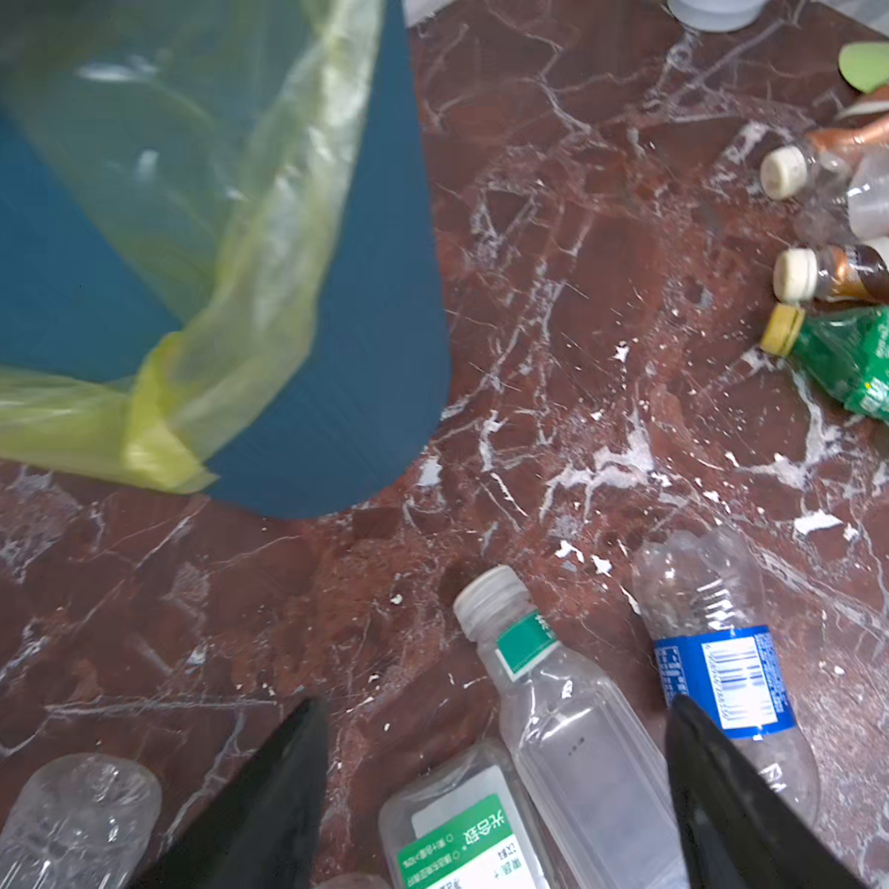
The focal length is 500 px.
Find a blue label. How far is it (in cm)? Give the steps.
Position in the image: (718, 668)
Edges: (665, 695), (781, 676)
Size in the image = sqrt((781 - 665)^2 + (695 - 676)^2) = 118 px
Physical size ≈ 5.3 cm
Depth = focal length * physical size / size in the image = 500 * 5.3 / 118 = 22.5 cm
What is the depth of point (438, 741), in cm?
27.7
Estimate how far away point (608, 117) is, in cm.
44.0
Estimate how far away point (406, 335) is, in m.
0.243
